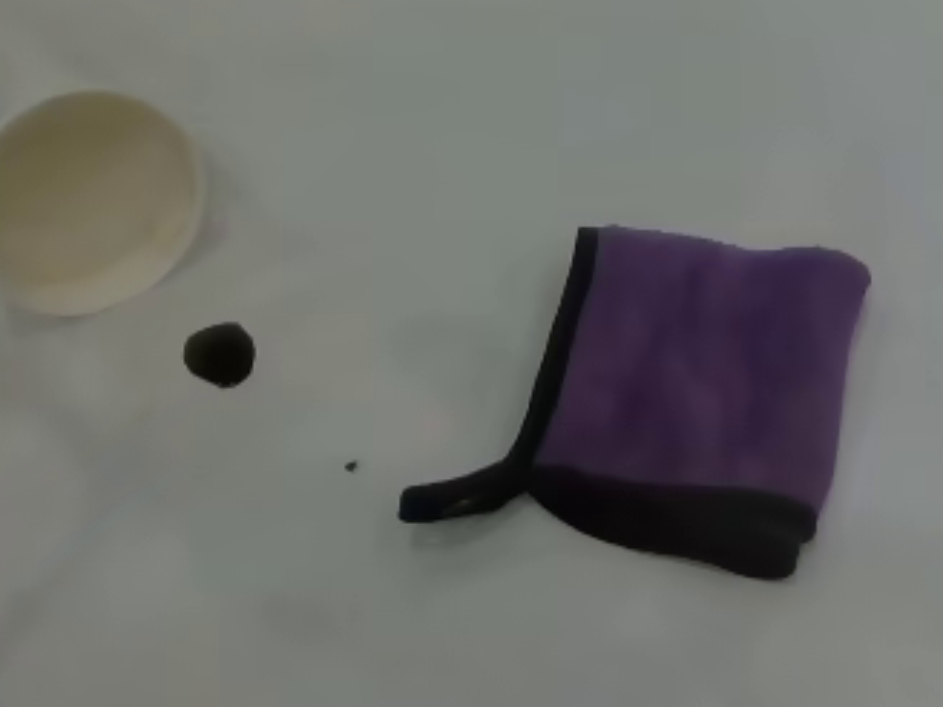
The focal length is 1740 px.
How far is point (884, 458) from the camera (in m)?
0.583
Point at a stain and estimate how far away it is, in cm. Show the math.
Location: (217, 354)
Edge pixels: (182, 354), (254, 354)
Size in the image = 254 - 182 = 72 px
Physical size ~ 2.7 cm
Depth = focal length * physical size / size in the image = 1740 * 2.7 / 72 = 65.2 cm
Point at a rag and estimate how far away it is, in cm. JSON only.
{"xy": [700, 398], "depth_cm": 58.9}
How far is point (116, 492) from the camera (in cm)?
60.7
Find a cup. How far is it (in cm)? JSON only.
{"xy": [70, 193], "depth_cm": 65.9}
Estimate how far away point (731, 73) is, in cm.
69.0
